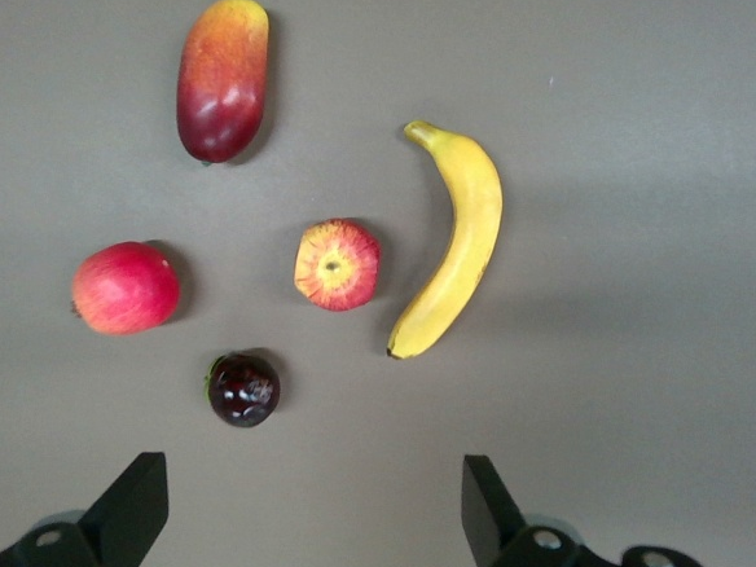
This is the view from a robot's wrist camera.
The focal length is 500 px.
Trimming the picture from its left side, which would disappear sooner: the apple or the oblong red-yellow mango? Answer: the oblong red-yellow mango
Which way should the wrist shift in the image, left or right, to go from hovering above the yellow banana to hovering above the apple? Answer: left
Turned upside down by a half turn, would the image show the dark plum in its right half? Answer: yes
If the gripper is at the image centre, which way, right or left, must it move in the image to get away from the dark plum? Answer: right
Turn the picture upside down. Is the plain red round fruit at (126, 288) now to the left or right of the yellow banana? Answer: right
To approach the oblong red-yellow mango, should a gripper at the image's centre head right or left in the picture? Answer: left
